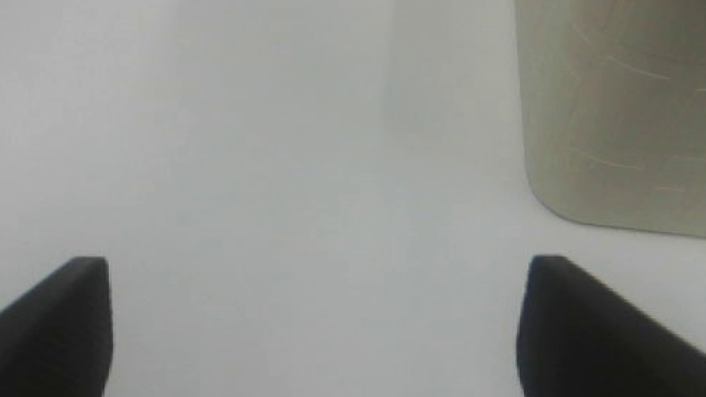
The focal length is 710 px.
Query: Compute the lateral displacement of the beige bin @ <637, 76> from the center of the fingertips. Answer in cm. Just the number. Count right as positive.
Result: 13.7
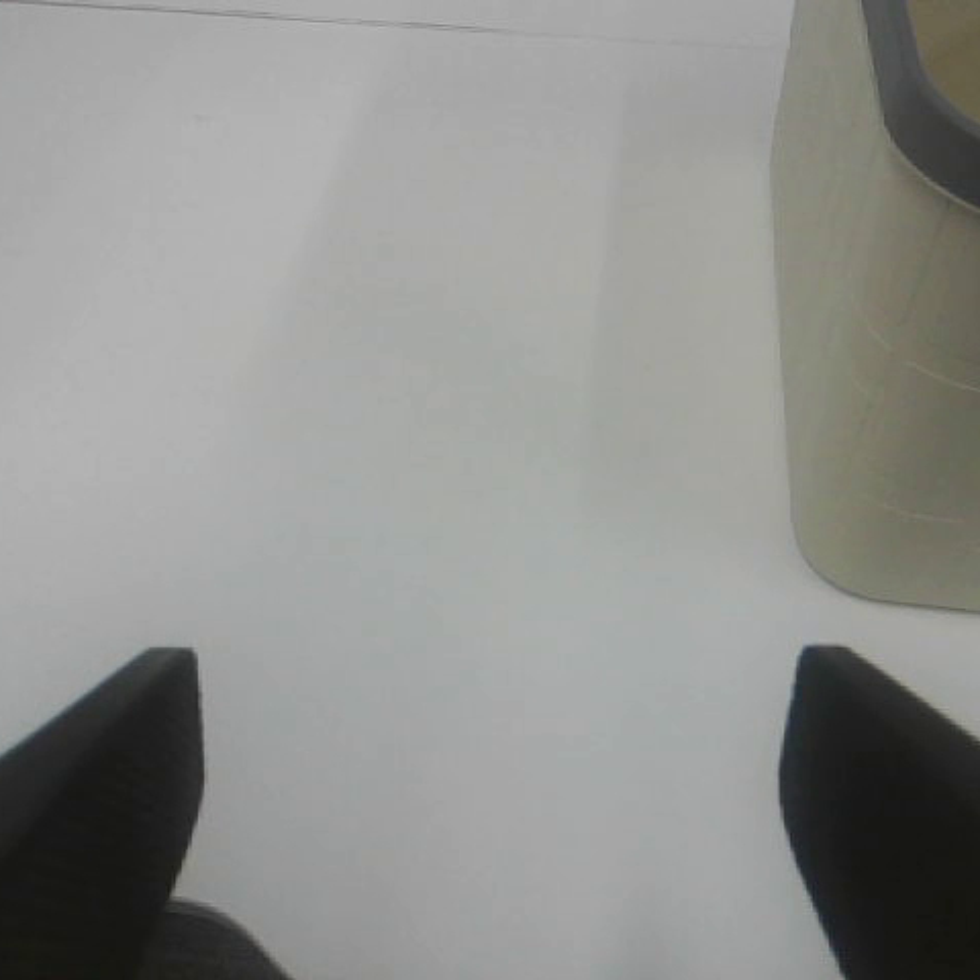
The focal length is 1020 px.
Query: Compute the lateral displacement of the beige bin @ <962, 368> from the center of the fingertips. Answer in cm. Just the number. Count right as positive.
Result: 13.6
